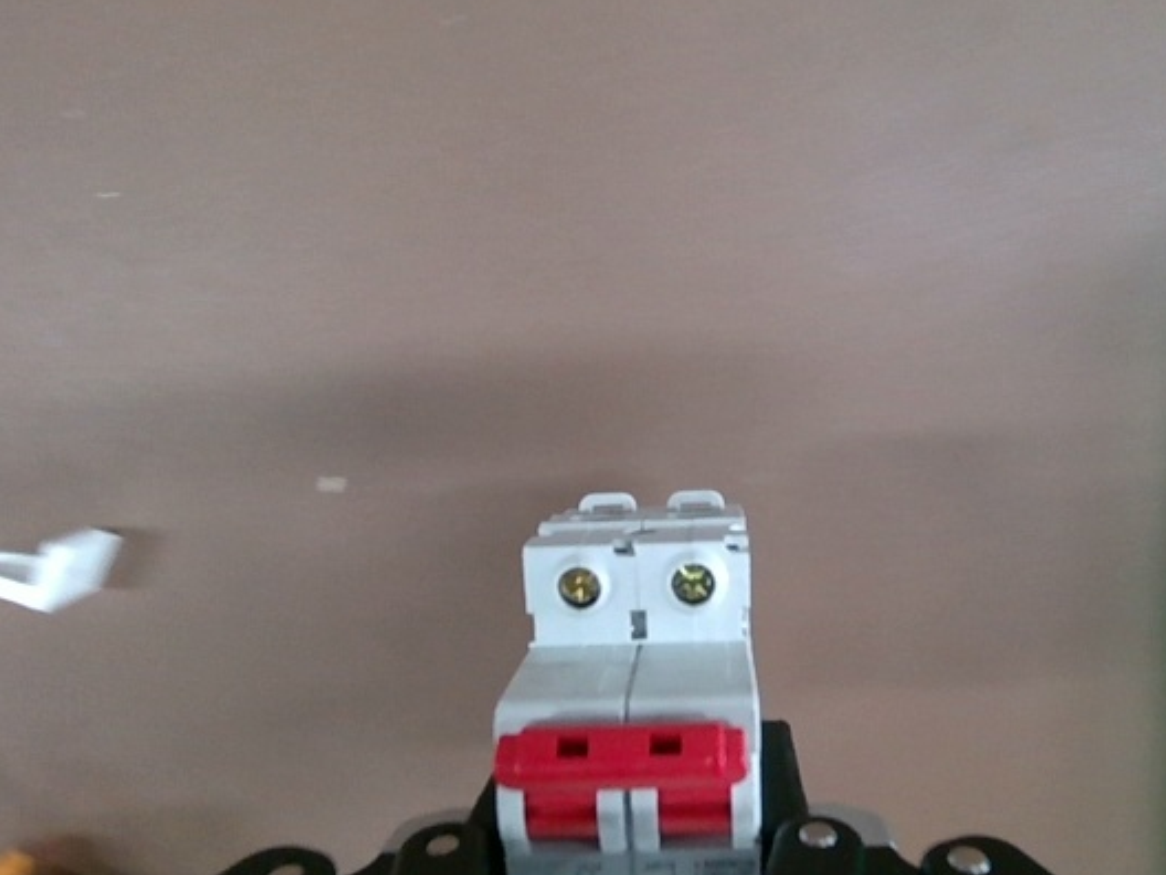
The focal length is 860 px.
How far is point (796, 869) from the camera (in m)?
0.109
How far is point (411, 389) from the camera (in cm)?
25.2
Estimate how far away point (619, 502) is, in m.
0.170
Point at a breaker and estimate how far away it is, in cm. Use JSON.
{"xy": [626, 728], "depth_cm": 11.5}
